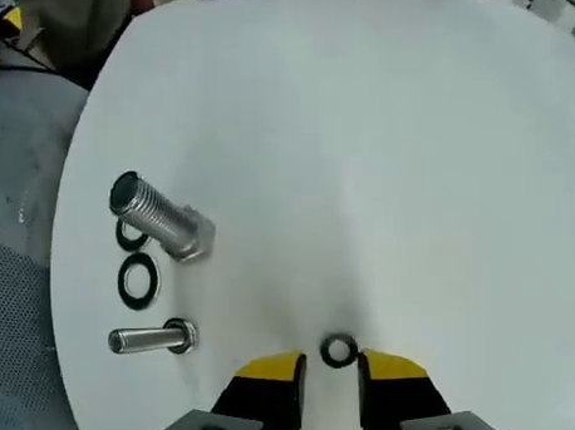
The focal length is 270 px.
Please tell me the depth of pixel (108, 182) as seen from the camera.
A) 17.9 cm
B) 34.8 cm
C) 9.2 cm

A

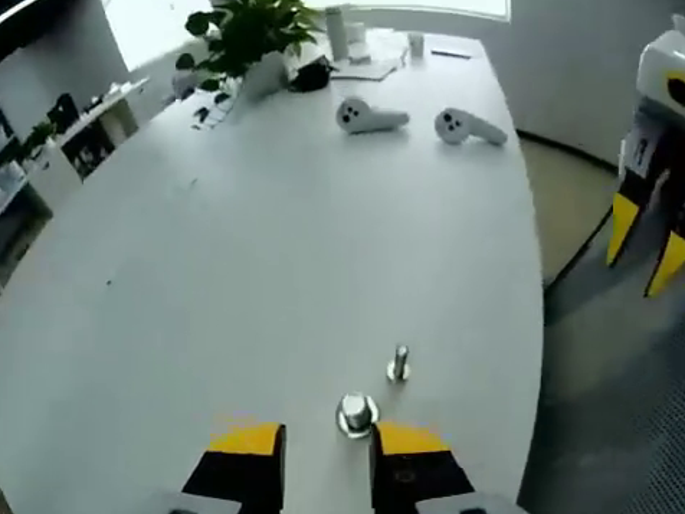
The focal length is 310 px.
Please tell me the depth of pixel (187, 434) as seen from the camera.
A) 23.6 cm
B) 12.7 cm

A

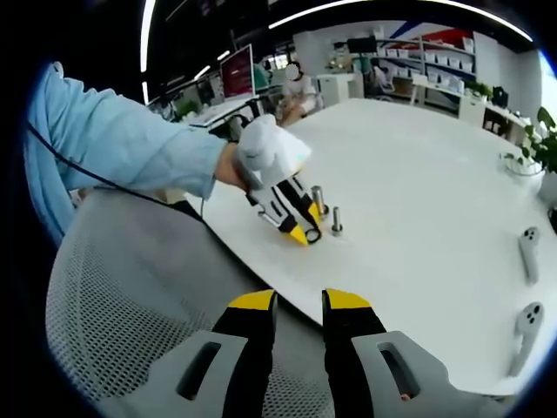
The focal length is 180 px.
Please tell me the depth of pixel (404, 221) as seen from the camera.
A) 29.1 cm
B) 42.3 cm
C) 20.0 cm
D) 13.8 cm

A

